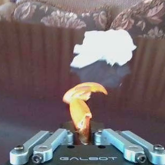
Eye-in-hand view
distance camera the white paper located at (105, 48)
355 mm
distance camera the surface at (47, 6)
1470 mm
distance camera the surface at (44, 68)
347 mm
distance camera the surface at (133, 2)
1480 mm
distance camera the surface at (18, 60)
363 mm
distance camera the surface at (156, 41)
479 mm
